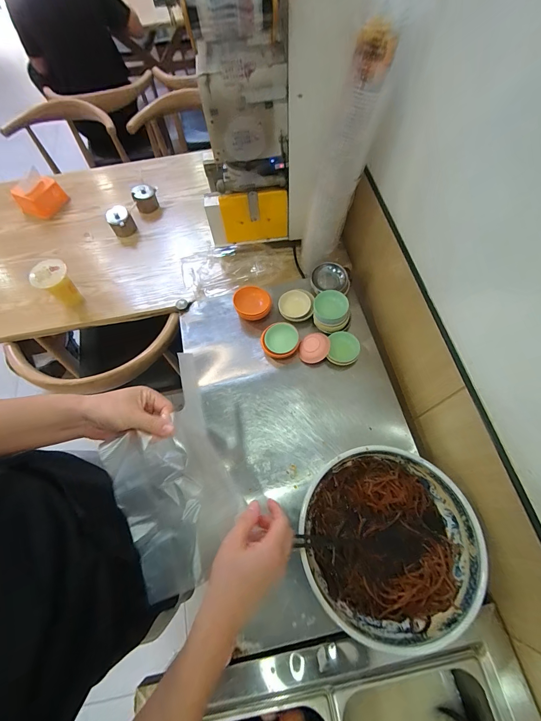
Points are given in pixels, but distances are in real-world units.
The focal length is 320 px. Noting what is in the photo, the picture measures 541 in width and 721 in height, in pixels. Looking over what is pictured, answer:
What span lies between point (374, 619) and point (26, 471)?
59.0 centimetres

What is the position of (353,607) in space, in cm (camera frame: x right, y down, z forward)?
(14.4, 42.9, 55.0)

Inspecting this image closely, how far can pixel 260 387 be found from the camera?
77.5 centimetres

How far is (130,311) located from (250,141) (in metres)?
0.548

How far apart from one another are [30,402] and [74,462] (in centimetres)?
20.5

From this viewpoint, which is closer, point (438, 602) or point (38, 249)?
point (438, 602)

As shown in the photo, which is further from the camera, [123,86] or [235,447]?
[123,86]

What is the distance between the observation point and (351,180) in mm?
680

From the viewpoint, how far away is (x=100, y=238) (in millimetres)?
1046

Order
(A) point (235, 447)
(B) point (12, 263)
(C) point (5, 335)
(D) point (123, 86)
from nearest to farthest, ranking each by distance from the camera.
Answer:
1. (A) point (235, 447)
2. (C) point (5, 335)
3. (B) point (12, 263)
4. (D) point (123, 86)

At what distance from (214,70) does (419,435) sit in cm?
87.2

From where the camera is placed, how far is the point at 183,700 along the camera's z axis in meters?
0.301

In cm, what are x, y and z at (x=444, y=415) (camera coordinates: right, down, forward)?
(34.5, 10.9, 62.9)

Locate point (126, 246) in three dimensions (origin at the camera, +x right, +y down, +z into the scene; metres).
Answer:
(-0.474, -0.373, 1.042)

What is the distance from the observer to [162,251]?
3.298 feet

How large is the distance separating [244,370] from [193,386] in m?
0.322

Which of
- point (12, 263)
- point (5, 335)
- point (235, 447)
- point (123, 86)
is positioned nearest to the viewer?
point (235, 447)

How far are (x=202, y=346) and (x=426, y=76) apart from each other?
26.99 inches

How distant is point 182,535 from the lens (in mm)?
400

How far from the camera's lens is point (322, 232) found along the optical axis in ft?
2.635

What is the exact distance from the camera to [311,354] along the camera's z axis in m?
0.773

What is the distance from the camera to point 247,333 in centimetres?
84.7

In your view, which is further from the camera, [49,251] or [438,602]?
[49,251]
